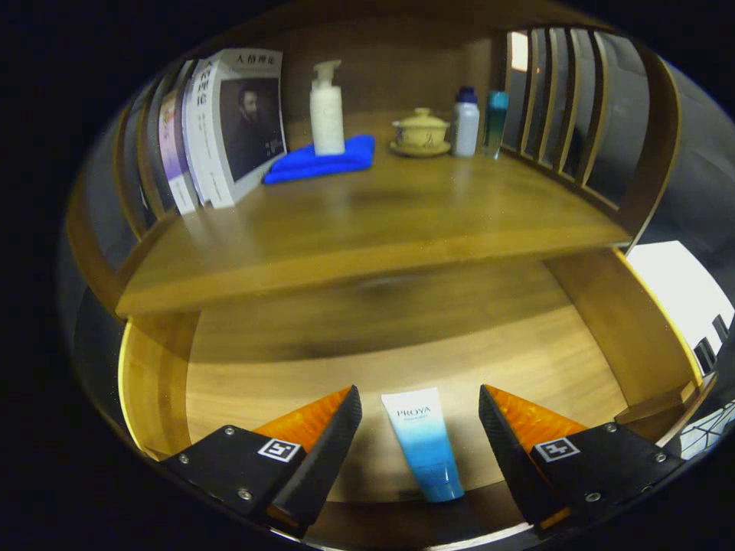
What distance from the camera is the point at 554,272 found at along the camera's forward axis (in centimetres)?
25.4

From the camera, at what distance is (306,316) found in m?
0.27

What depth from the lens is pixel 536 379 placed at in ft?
0.57

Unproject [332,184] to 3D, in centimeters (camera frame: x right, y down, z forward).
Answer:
(-4.0, -10.9, 24.9)

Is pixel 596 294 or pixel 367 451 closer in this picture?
pixel 367 451

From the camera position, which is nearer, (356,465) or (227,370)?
(356,465)

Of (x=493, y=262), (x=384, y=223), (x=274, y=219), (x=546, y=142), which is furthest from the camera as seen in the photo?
(x=546, y=142)

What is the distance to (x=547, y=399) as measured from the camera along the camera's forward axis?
0.16 meters

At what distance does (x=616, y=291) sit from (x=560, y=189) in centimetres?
15.7

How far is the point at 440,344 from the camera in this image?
22.1cm

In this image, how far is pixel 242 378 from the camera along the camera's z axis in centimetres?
21.6

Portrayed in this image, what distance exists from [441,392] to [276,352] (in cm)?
16.6

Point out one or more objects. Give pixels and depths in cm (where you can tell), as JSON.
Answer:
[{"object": "white-to-blue cosmetic tube", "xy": [425, 445]}, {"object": "lidded tea bowl", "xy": [419, 132], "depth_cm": 26.7}, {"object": "wooden drawer", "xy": [151, 376]}, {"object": "teal bottle", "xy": [495, 122], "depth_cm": 28.0}, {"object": "white pump bottle", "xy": [326, 111], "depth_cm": 25.5}, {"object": "countertop", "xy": [382, 223], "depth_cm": 17.9}]

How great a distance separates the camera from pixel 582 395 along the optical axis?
0.15 metres

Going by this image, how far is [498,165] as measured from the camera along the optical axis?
0.914 feet

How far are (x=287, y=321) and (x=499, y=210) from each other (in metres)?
0.24

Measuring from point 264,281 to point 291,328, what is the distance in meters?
0.12

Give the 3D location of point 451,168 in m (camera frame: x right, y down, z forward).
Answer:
(0.095, -0.151, 0.266)
